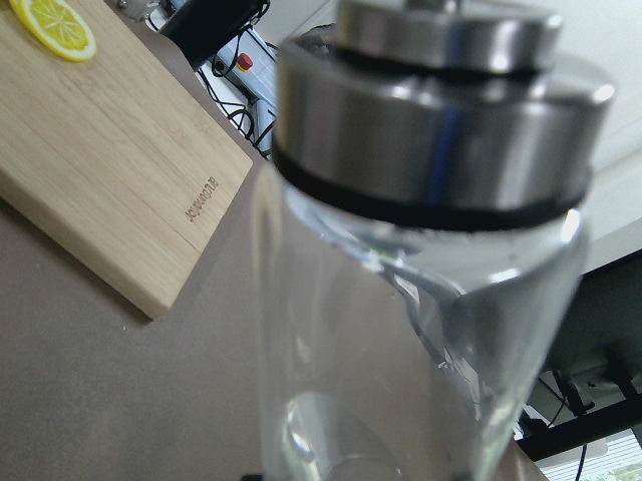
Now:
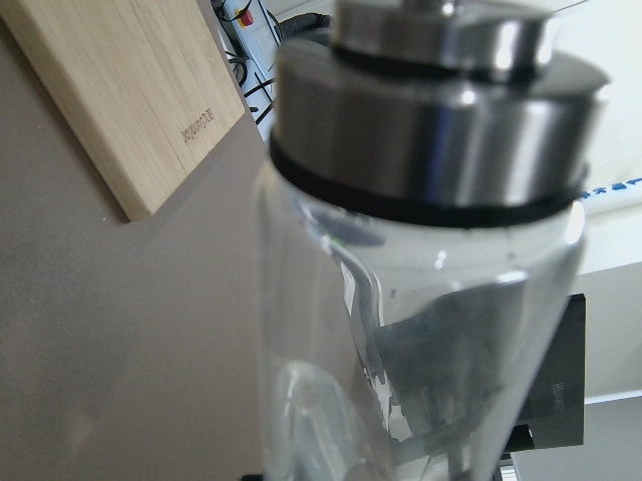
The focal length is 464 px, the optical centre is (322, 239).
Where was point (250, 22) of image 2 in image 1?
[249, 64]
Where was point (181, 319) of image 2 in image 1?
[229, 396]
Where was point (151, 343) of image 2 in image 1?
[202, 432]
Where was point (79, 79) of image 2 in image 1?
[63, 207]
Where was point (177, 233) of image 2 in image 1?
[206, 311]
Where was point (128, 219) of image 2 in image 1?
[149, 318]
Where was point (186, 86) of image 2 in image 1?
[180, 166]
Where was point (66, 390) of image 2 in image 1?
out of view
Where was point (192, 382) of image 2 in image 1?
[256, 456]
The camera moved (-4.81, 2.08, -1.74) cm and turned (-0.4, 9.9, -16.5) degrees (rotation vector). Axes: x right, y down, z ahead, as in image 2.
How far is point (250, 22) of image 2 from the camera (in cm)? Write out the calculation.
In image 1: (249, 64)
Lens distortion: small
With the camera's turn undone = (249, 64) rotated by (0.4, -9.9, 16.5) degrees = (221, 29)
Disparity in x = 221 - 250 = -29 px
Pixels from centre = 221 - 322 = -101 px
Depth = (focal length · move right - pixels from centre · move ahead) / disparity = (464 · (-4.81) - (-101) · (-1.74)) / (-29) = (-2231.84 - 175.74) / (-29) = -2407.58 / (-29) = 83.0 cm
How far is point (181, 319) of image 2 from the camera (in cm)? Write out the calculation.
In image 1: (229, 396)
Lens distortion: small
With the camera's turn undone = (229, 396) rotated by (0.4, -9.9, 16.5) degrees = (99, 355)
Disparity in x = 99 - 181 = -82 px
Pixels from centre = 99 - 322 = -223 px
Depth = (focal length · move right - pixels from centre · move ahead) / disparity = (464 · (-4.81) - (-223) · (-1.74)) / (-82) = (-2231.84 - 388.02) / (-82) = -2619.86 / (-82) = 31.9 cm
